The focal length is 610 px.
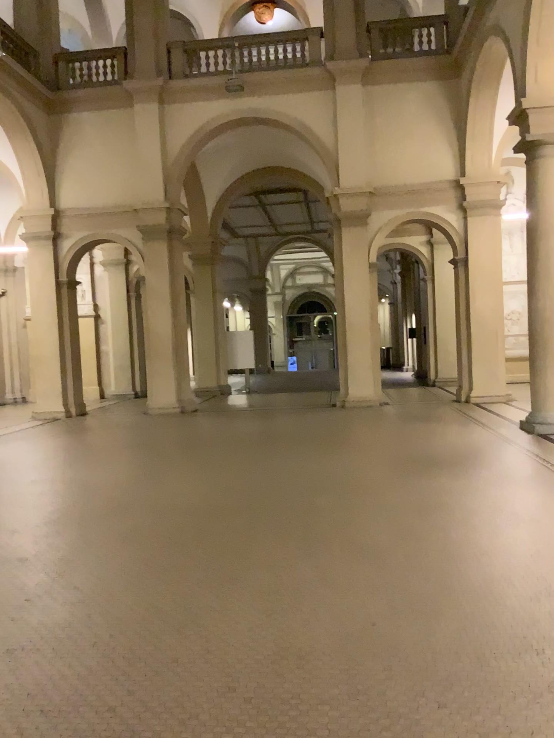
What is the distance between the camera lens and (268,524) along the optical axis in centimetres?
482

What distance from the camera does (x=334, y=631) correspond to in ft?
10.0

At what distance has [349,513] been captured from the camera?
4996mm

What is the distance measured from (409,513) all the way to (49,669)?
9.79ft

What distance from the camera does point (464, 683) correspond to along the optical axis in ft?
8.43

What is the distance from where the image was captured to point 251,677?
2668 millimetres

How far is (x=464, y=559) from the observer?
394 cm

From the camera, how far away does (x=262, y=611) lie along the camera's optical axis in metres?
3.31

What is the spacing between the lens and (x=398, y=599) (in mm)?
3387

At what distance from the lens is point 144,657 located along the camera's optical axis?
288 cm

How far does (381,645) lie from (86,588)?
1846 millimetres

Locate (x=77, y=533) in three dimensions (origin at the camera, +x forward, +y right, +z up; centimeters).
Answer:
(477, -154, -134)

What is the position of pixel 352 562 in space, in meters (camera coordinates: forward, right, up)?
(3.97, 0.49, -1.30)

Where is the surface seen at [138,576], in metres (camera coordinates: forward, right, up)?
(3.89, -0.87, -1.37)
